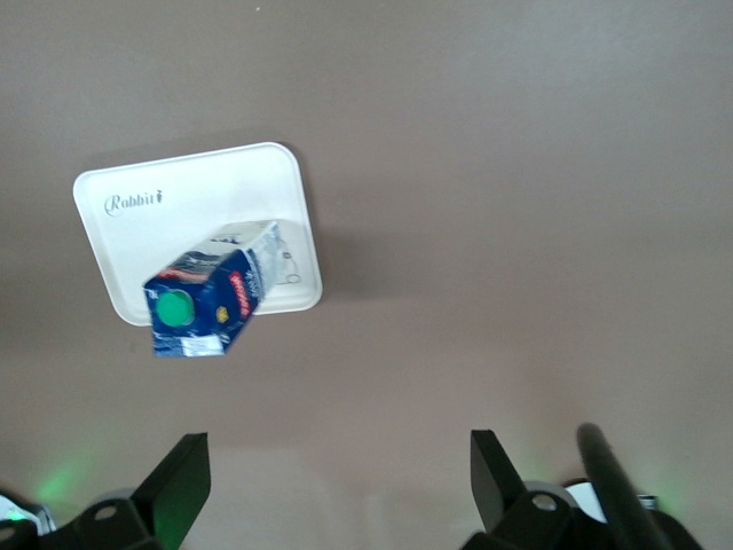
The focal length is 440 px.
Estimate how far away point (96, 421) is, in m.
0.716
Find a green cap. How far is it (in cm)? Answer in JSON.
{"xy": [174, 308], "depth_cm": 38.9}
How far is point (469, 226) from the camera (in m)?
0.542
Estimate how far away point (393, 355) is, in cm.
61.5
